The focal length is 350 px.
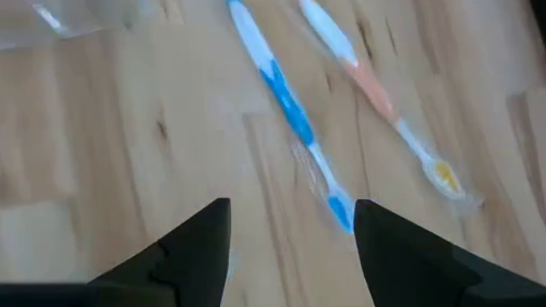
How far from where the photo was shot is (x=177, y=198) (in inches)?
8.65

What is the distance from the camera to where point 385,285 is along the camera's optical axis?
8.6 centimetres

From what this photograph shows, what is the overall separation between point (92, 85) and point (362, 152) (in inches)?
7.20

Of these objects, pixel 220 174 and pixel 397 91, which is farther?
pixel 397 91

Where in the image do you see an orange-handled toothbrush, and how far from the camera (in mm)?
(374, 86), 254 mm

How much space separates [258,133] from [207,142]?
3.4cm

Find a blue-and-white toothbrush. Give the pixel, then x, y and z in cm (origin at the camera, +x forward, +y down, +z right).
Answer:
[288,107], at (24.0, -3.1, 1.0)

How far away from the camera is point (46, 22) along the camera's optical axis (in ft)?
0.715

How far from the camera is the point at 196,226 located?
82 millimetres

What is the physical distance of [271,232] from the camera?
0.228 metres

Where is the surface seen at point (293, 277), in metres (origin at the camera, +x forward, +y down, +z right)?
(0.227, 0.079, 0.013)

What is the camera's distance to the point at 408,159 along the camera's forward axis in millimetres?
252

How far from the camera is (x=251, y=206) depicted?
0.228 metres

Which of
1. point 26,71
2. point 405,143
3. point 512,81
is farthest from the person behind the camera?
point 512,81

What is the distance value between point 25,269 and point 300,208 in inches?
6.61

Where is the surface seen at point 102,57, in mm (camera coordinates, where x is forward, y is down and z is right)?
(222, -62, -109)

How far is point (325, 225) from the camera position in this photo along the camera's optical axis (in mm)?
235

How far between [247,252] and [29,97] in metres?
0.166

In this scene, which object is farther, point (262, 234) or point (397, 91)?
point (397, 91)
